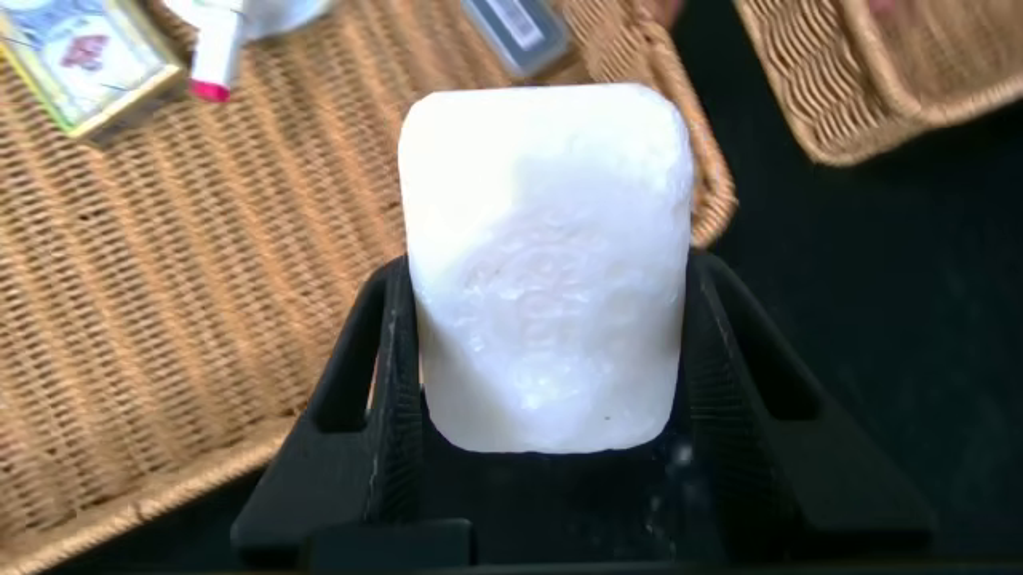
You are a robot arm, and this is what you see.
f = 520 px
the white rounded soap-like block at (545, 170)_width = 2.3 in.
